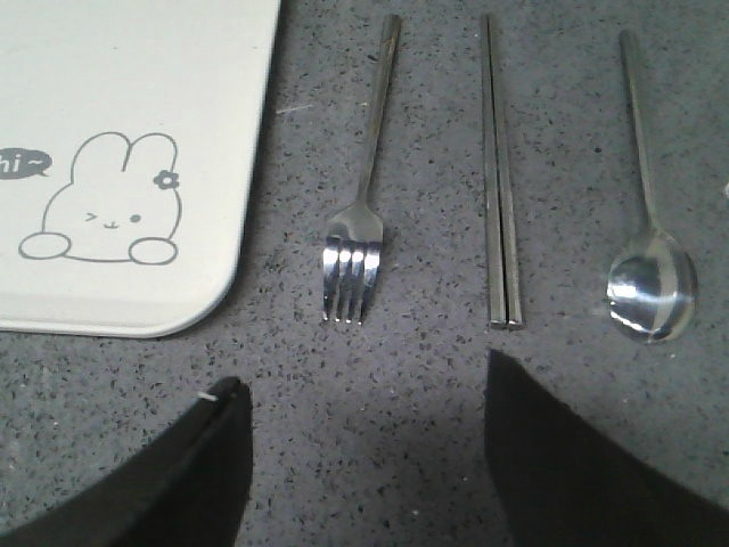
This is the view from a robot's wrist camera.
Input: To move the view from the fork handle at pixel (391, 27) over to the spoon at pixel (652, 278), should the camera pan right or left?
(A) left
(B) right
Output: (B) right
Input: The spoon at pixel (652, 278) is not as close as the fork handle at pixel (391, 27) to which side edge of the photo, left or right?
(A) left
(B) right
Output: (A) left
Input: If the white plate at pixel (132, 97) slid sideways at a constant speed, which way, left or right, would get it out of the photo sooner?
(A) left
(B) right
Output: (A) left
